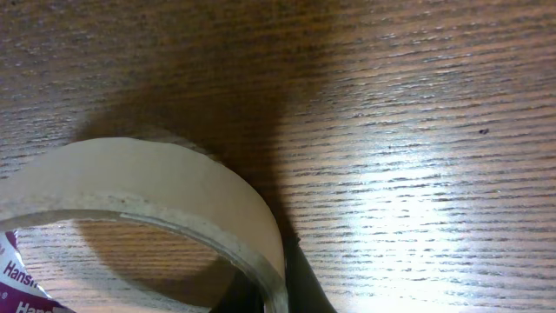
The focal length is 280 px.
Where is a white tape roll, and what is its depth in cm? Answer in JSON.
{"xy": [124, 179], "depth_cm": 6.1}
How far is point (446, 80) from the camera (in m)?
0.07
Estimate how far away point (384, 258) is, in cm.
9.6
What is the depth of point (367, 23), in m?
0.06
